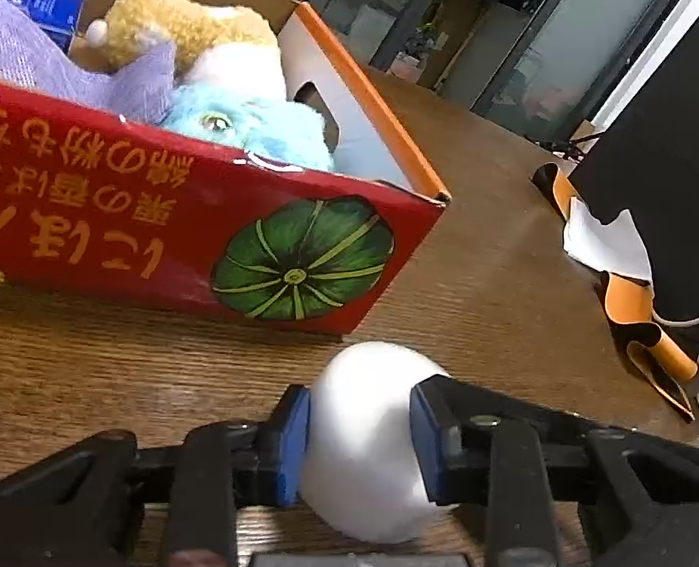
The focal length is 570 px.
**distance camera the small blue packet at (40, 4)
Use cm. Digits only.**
24.6

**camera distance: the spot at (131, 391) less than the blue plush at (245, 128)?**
Yes

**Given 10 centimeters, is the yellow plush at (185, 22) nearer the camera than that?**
No

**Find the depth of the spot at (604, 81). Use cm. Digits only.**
239.8

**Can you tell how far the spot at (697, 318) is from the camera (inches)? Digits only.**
15.6

